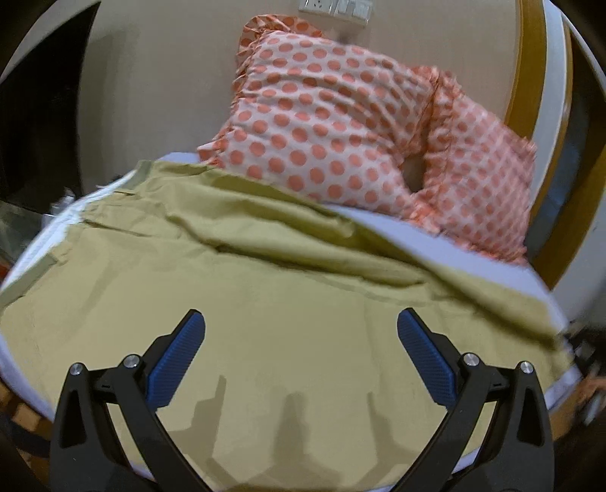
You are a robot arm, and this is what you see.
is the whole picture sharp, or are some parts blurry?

some parts are blurry, especially toward the right edge.

Of the two, the point at (311, 260) and the point at (423, 134), which one is farther back?

the point at (423, 134)

Depth reading at the white bed at (442, 253) in millimeters? A rough figure will do. Say it as you would aloud.

three hundred eighty-six millimetres

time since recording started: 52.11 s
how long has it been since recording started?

it's been 52.11 s since recording started.

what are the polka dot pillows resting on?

they're resting on the bed, at the far end near the wall.

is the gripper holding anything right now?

no, its jaws are open with nothing between them.

